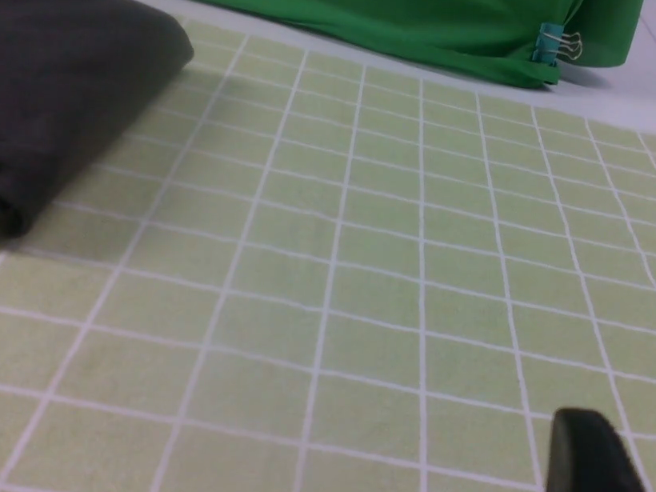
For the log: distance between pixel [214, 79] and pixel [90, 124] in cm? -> 14.2 cm.
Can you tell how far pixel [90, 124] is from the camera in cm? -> 40.4 cm.
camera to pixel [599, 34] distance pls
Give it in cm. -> 62.1 cm.
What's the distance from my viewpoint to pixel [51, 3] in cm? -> 48.4 cm.
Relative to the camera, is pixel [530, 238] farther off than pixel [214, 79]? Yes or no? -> No.
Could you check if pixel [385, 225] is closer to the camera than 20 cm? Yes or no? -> No.
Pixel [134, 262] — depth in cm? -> 33.9 cm.
